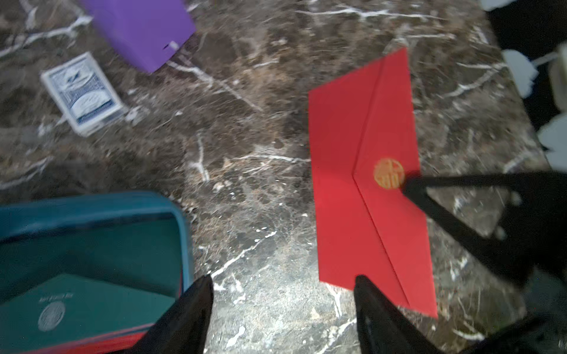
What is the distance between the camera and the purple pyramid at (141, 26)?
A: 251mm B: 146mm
A

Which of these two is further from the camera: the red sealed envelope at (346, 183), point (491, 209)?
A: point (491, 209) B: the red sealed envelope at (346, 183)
A

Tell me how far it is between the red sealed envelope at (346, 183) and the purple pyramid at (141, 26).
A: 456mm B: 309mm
B

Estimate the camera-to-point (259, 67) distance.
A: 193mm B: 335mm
B

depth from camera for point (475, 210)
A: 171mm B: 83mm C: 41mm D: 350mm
D

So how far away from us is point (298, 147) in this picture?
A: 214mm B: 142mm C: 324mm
C

